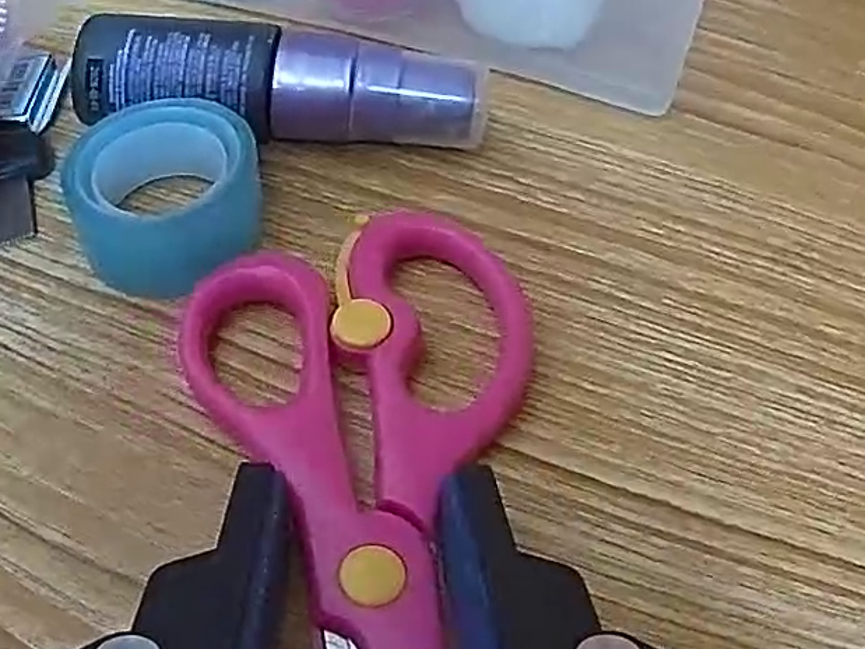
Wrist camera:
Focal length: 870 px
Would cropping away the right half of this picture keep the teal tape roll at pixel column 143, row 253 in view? yes
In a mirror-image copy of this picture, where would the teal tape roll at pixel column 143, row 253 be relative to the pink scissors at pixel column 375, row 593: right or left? right
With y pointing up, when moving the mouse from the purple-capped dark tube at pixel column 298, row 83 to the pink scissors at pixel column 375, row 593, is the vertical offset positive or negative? negative
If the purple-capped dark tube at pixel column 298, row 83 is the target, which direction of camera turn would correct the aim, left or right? left
